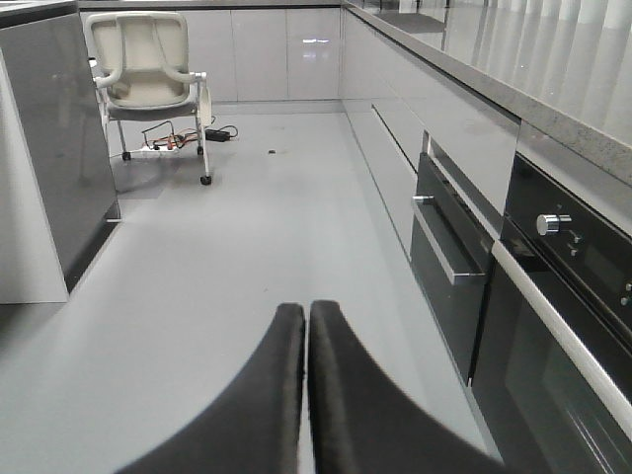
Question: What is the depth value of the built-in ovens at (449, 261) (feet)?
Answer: 3.8 feet

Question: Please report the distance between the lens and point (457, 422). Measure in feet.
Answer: 3.9 feet

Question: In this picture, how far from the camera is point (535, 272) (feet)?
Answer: 2.6 feet

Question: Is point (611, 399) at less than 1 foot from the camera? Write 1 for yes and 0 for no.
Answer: 0

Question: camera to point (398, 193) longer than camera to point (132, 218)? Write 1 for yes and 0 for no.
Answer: 0

